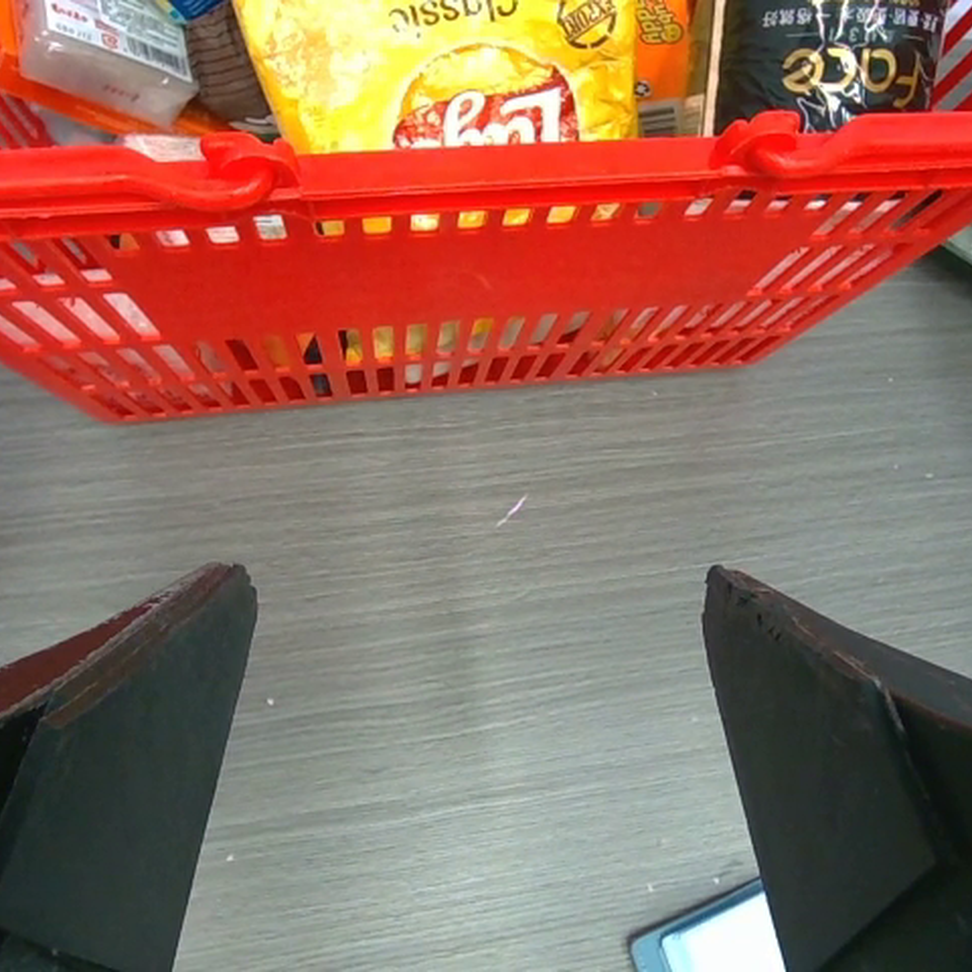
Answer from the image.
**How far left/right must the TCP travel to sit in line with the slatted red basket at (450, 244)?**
0.01 metres left.

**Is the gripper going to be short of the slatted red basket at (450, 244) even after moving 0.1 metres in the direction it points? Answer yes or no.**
Yes.

